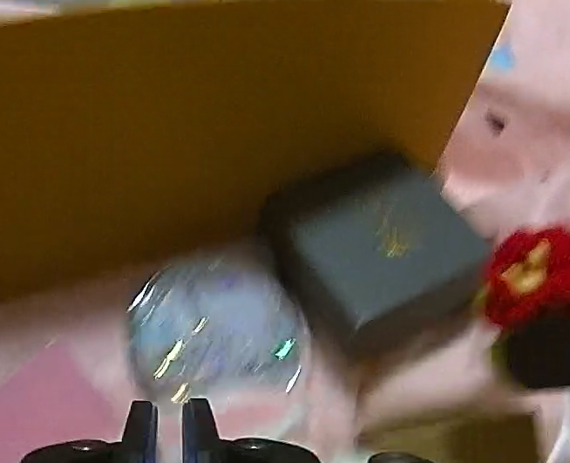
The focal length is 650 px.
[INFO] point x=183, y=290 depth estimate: 24.4 centimeters
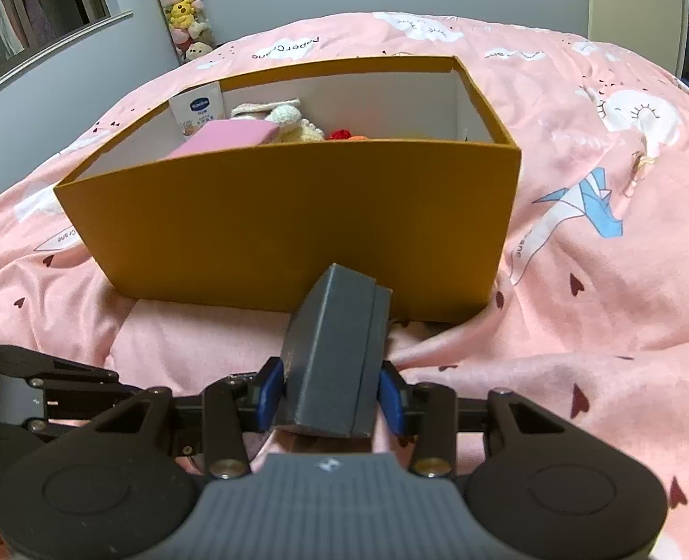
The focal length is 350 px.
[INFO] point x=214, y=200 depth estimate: 16.9 centimeters
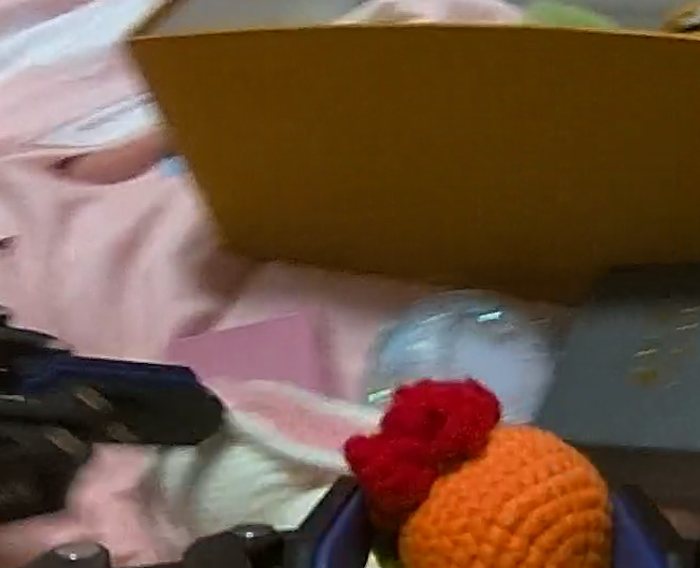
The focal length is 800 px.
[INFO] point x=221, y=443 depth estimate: 22.0 centimeters
